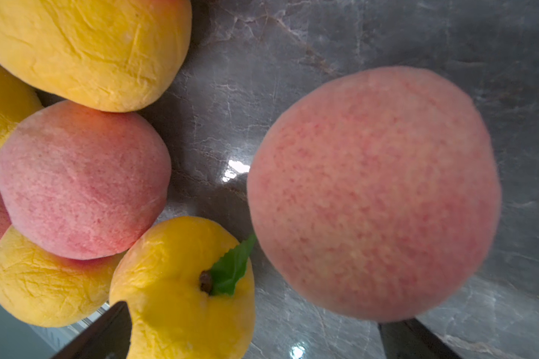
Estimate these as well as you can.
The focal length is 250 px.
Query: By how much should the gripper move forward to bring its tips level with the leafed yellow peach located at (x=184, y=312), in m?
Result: 0.009 metres
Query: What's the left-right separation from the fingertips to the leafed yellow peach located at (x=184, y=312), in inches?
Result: left: 1.2 inches
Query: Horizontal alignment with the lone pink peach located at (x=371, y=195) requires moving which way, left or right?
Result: right
